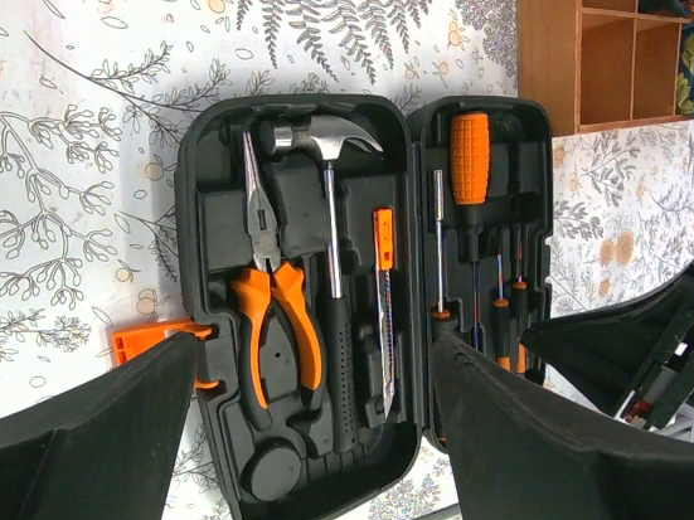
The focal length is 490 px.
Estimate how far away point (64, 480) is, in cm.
7.4
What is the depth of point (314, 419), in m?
0.304
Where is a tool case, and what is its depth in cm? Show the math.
Location: (286, 480)
Edges: (364, 96), (364, 501)
Apparent size = 501 − 96 = 405 px
Physical size ≈ 25.1 cm
Depth = focal length × physical size ÷ apparent size = 490 × 25.1 ÷ 405 = 30.4 cm
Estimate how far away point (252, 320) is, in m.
0.260
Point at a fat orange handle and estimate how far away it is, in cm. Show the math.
Location: (467, 127)
Edges: (470, 113), (470, 204)
Apparent size = 204 − 113 = 91 px
Physical size ≈ 6.1 cm
Depth = focal length × physical size ÷ apparent size = 490 × 6.1 ÷ 91 = 32.8 cm
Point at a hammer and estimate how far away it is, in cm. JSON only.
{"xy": [323, 136], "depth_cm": 27.1}
